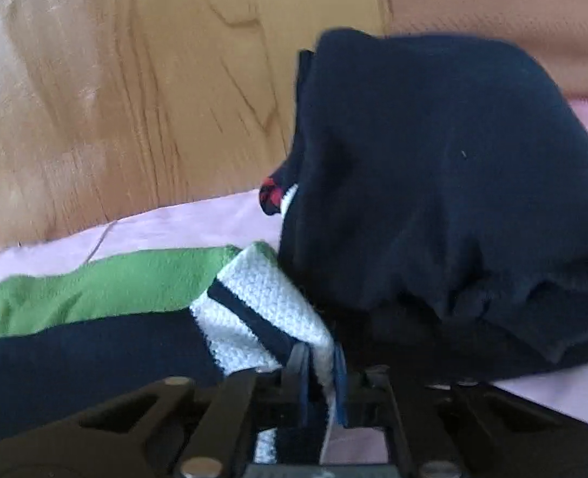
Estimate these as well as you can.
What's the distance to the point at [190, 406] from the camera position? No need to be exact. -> Its depth is about 8 centimetres.
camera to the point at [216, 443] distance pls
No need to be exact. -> The point at [216, 443] sits about 6 centimetres away.
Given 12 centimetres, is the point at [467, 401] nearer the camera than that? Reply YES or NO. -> YES
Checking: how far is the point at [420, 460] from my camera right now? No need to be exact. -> Roughly 6 centimetres from the viewpoint.
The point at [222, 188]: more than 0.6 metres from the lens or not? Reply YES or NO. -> NO
